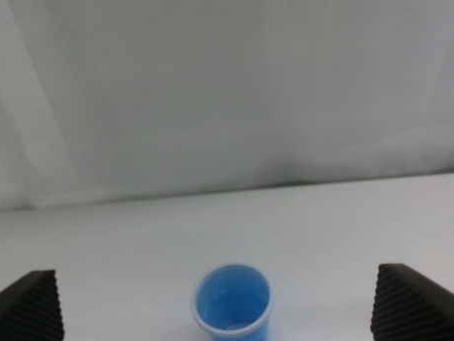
Q1. So is the cup located at (231,301) left of the fingers, or right of them? Use a full sentence.
A1. Horizontally, the cup located at (231,301) is offset from the gripper to the right.

Q2. Quick check: fingertips to the cup located at (231,301), along the approach axis, how far, in cm? Use a full sentence.
A2. Along the gripper's pointing direction, the cup located at (231,301) lies ahead of the fingertips by 26.9 cm.

Q3. Need the vertical delta between the gripper's pointing axis and the cup located at (231,301) in tool coordinates. Use cm. Use a full sentence.
A3. From the hand camera's perspective, the cup located at (231,301) is offset from the gripper centerline by 19.3 cm down.

